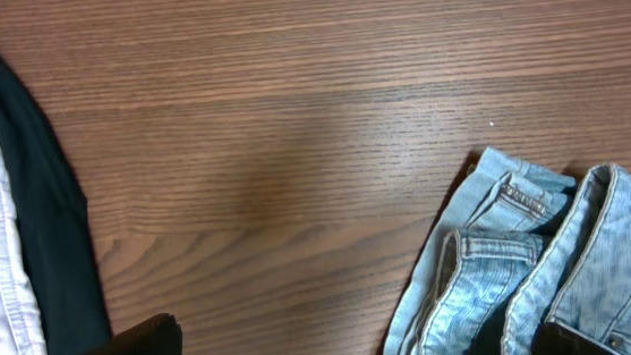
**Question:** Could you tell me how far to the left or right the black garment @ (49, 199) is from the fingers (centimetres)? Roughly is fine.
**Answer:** Left: 21 centimetres

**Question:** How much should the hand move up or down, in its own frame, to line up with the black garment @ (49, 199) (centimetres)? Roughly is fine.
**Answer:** Down: 3 centimetres

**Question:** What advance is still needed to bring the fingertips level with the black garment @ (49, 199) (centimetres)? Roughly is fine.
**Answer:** ~15 centimetres

